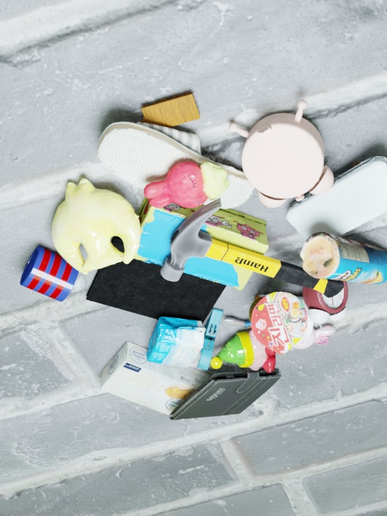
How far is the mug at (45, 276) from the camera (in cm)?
117.2
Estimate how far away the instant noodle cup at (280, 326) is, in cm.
117.8
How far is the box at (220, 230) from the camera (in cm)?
114.6
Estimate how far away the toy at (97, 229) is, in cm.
108.6
